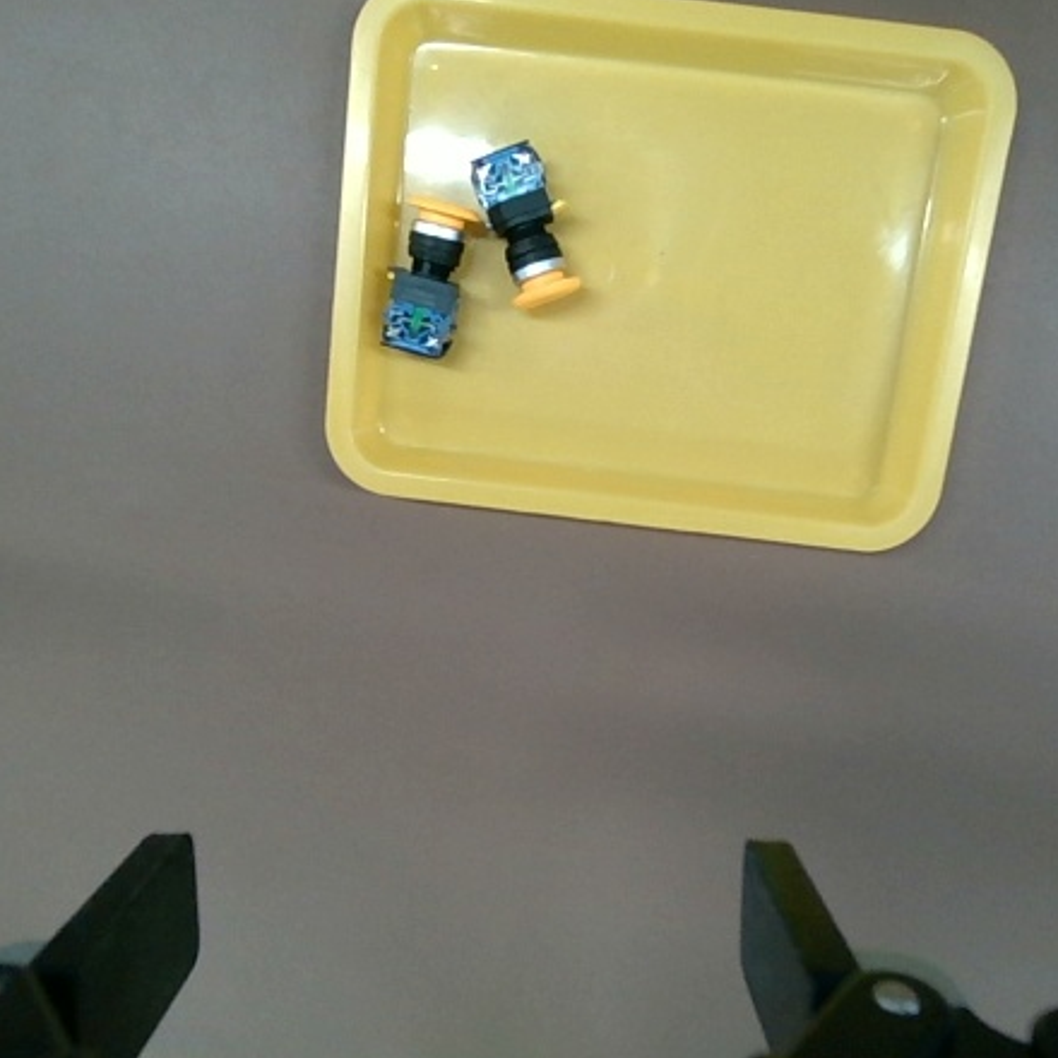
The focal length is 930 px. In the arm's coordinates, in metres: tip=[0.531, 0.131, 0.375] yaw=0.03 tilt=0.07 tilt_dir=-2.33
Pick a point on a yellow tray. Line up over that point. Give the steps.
Yellow tray: pixel (777, 176)
Where the gripper would land: (547, 518)
Gap right in the picture: about 0.127 m
Gap up in the picture: about 0.185 m
Picture right, in the arm's axes = (cos(yaw), sin(yaw)) = (cos(0.03), sin(0.03)) = (1.000, 0.030)
Picture up, in the arm's axes = (-sin(yaw), cos(yaw)) = (-0.030, 1.000)
Move = gap right * picture right + gap up * picture up = 0.127 * (1.000, 0.030) + 0.185 * (-0.030, 1.000) = (0.121, 0.189) m
New position = tip + move = (0.531, 0.131) + (0.121, 0.189) = (0.652, 0.320) m
Distance to move = sqrt(0.121^2 + 0.189^2) = 0.224 m
Already lined up (within 0.02 m)? 0.224 >= 0.02, so no
